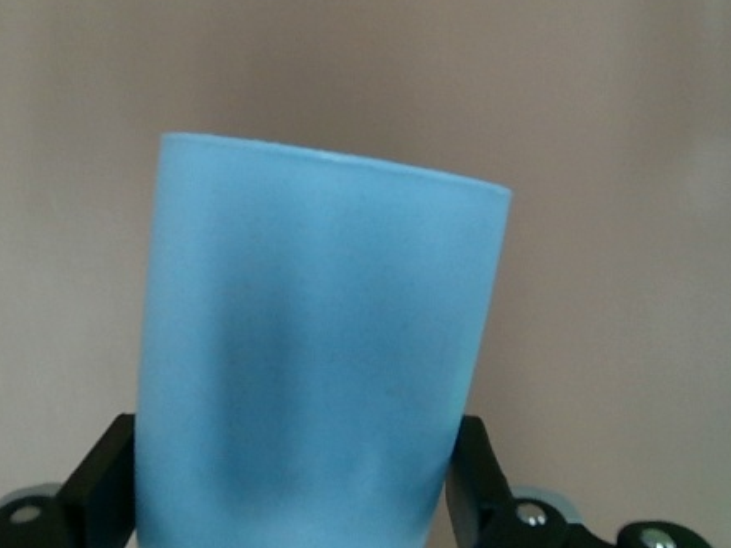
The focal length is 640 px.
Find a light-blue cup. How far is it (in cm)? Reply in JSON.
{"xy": [320, 281], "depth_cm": 15.3}
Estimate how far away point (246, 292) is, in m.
0.156
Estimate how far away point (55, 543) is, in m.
0.101
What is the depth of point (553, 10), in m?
0.549
